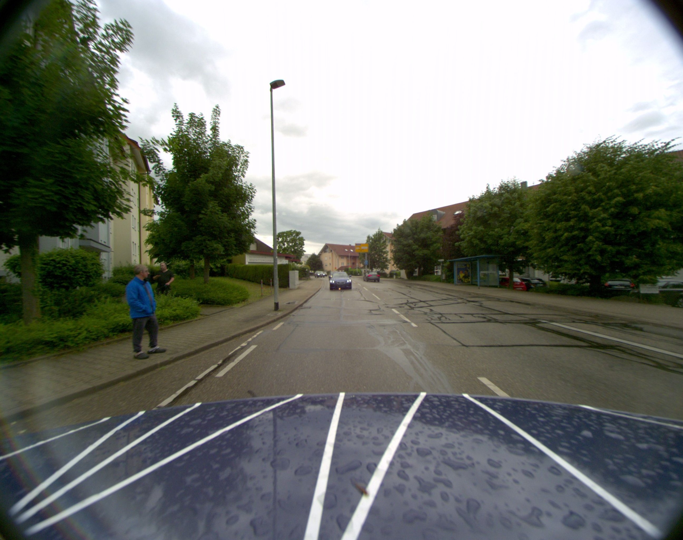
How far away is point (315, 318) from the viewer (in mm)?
8512

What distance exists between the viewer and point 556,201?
12.1 m

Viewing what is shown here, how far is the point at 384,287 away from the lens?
84.3 feet

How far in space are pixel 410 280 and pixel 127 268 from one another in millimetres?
33020

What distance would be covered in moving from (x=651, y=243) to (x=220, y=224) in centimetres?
1774

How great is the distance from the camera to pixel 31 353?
4.17m

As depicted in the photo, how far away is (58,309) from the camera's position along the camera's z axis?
6140mm

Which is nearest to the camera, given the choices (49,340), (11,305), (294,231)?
(49,340)

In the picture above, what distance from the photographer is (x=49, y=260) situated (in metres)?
7.08

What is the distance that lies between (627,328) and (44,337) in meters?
14.5

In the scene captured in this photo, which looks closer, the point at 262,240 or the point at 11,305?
the point at 11,305

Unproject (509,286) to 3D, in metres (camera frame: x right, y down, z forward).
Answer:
(12.81, 1.06, 18.41)

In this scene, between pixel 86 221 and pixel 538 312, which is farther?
pixel 538 312

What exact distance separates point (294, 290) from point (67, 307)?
13862mm

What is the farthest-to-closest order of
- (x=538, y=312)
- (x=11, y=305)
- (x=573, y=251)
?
(x=573, y=251), (x=538, y=312), (x=11, y=305)

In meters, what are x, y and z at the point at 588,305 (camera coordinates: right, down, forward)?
(11.41, 1.50, 11.15)

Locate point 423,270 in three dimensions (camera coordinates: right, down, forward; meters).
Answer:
(11.19, -0.31, 33.19)

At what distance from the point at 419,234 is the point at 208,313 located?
2729 cm

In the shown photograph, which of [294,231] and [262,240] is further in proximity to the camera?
[262,240]

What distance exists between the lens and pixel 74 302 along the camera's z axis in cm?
590

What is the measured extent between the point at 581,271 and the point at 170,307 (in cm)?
1673

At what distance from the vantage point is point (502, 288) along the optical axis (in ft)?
71.5

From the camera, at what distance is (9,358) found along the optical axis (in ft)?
13.0
